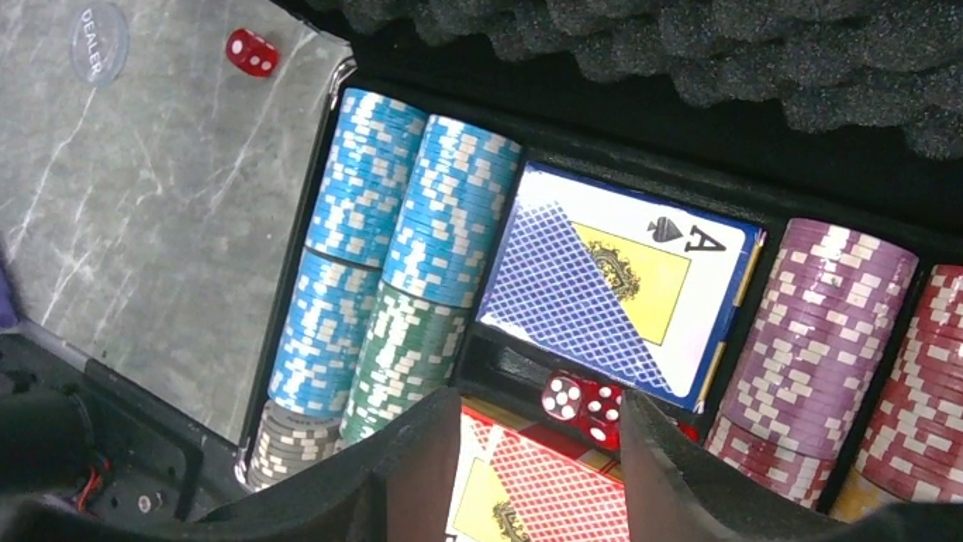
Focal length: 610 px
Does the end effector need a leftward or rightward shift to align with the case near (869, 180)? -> right
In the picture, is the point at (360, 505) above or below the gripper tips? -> below
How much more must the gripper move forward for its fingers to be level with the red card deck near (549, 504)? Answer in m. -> 0.014 m
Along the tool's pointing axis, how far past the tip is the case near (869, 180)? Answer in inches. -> 2.6 in
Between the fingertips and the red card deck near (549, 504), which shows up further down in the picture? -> the red card deck near (549, 504)
